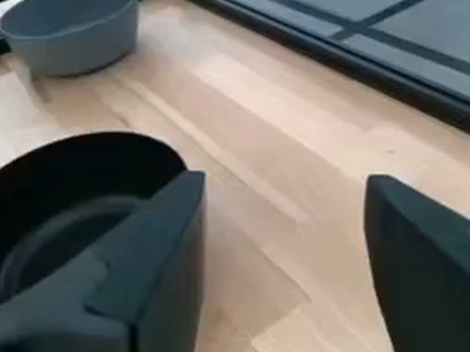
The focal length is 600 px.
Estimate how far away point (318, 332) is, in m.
0.333
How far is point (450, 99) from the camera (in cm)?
48.7
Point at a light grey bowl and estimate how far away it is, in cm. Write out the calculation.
Position in the image: (72, 50)
Endpoints: (10, 45), (136, 13)
Size in the image = sqrt((136 - 10)**2 + (45 - 13)**2) = 130 px
Real size ~ 13.9 cm
Distance from the camera = focal length * real size / size in the image = 600 * 13.9 / 130 = 64.2 cm
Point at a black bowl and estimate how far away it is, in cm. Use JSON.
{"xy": [67, 189], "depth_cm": 44.4}
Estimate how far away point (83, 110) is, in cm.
59.2
